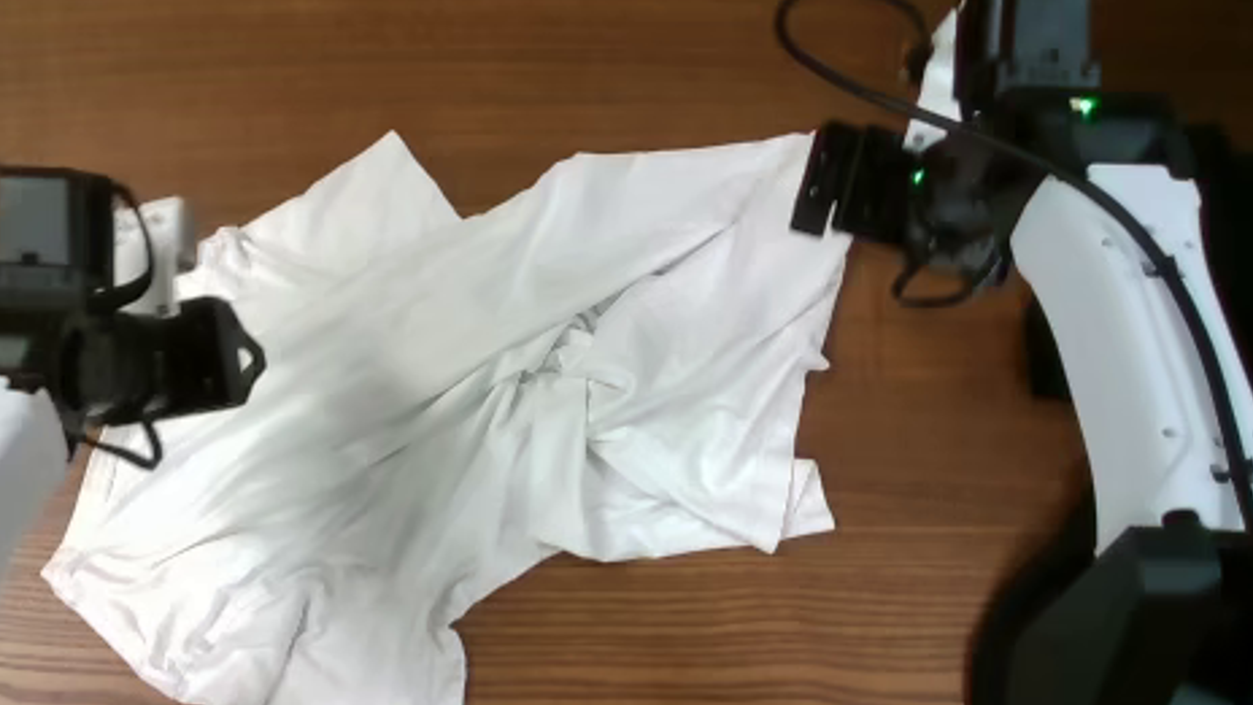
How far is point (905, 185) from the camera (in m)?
0.700
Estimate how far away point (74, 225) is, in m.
0.621
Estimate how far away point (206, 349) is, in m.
0.716
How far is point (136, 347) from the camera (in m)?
0.675
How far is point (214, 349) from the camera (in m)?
0.714
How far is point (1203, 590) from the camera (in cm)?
42.6
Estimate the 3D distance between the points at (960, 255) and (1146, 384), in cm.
27.2
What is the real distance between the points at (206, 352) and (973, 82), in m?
0.439
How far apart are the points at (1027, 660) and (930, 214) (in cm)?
27.6
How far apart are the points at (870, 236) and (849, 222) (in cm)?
1.5
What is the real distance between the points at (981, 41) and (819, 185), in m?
0.133
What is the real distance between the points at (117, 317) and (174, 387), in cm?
5.4
